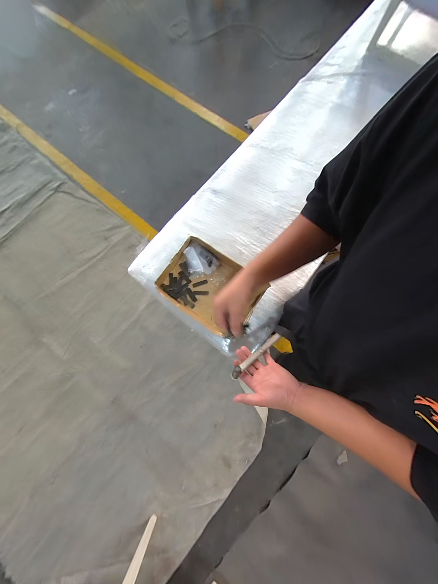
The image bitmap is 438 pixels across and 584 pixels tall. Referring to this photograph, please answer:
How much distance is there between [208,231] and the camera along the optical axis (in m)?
0.771

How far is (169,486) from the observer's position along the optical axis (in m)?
1.188

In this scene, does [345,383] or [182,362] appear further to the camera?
[182,362]

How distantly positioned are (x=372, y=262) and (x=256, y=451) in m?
1.490

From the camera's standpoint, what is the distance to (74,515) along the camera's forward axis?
117.3 centimetres

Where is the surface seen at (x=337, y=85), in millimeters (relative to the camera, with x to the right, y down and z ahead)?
(553, -966, 893)

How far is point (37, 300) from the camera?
1459 millimetres

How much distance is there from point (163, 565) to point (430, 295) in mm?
1906

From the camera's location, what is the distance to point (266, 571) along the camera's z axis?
1.148m

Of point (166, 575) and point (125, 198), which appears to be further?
point (125, 198)

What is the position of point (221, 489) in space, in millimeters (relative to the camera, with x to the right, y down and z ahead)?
(14, 1243, 1201)

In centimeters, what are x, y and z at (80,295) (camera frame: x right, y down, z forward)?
(-111.9, 2.4, 154.5)

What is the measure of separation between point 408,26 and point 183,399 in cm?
259.1

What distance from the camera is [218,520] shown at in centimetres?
116.1

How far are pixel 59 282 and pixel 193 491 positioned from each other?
176.8 centimetres

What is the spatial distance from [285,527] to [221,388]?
91.3 cm

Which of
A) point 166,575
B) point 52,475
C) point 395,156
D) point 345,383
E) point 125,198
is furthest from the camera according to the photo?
point 125,198

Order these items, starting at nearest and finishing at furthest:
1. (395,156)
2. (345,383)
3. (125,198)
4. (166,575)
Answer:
(395,156)
(345,383)
(166,575)
(125,198)

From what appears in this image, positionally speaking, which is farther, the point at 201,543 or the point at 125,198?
the point at 125,198

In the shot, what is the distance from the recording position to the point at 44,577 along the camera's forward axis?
3.554 ft

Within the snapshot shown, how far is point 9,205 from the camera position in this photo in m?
1.756

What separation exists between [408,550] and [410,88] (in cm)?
219.9

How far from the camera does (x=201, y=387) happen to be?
1338mm
